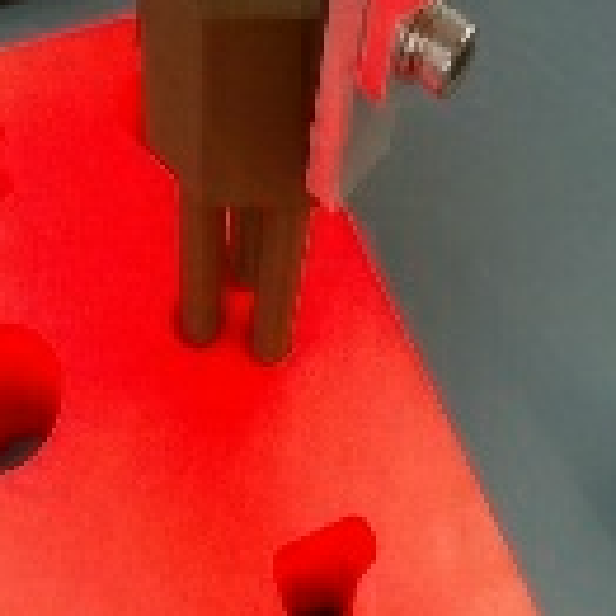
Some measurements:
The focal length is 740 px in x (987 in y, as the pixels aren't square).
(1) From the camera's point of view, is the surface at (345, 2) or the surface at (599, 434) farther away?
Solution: surface at (599, 434)
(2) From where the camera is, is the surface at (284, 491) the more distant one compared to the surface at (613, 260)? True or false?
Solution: false
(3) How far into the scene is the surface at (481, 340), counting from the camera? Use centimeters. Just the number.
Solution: 28.4
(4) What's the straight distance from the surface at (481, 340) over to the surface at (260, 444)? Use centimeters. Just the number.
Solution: 11.7
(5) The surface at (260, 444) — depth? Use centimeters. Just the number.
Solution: 19.6
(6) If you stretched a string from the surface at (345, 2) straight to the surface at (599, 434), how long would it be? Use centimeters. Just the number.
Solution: 20.6
